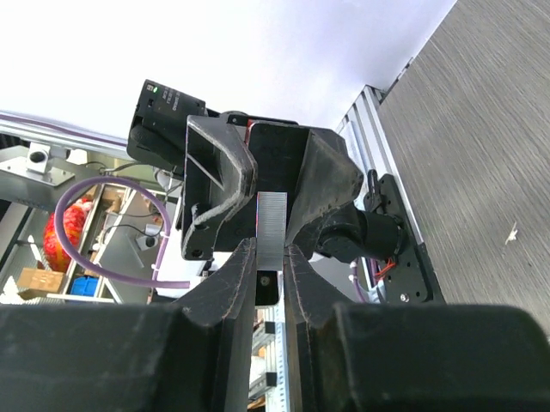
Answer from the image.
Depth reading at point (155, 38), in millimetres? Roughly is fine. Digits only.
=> 530
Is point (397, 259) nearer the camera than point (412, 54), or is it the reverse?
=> point (397, 259)
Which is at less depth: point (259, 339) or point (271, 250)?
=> point (271, 250)
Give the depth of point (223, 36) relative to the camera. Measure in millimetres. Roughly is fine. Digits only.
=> 536
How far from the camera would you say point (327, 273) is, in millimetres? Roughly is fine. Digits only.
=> 626
